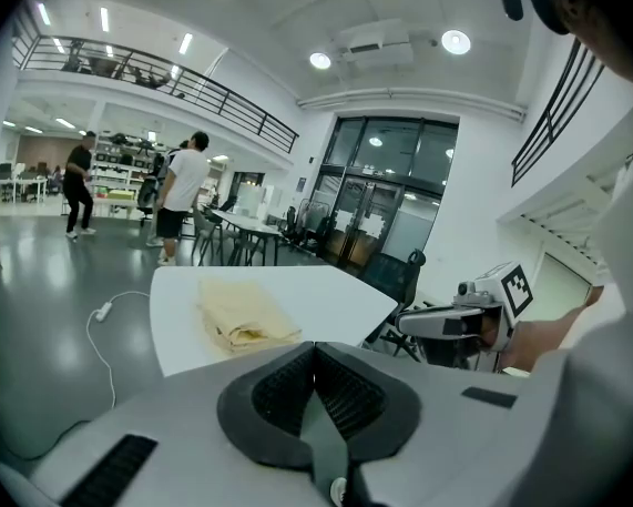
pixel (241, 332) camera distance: 30 cm.
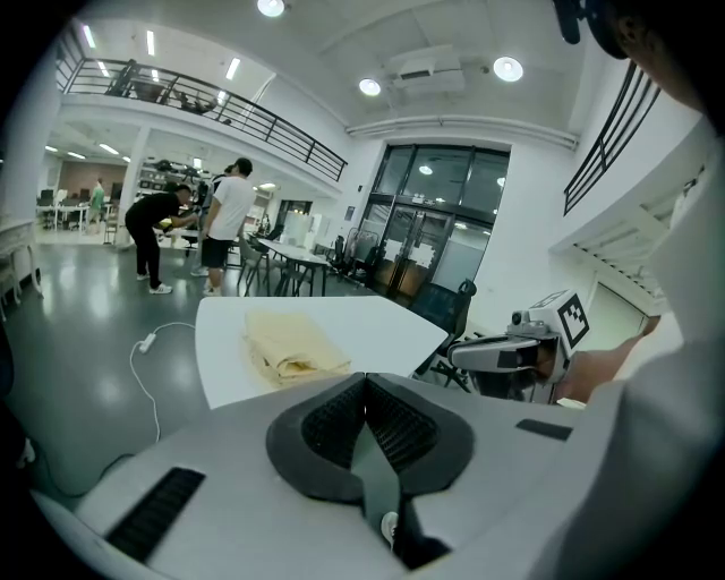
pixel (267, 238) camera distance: 343 cm.
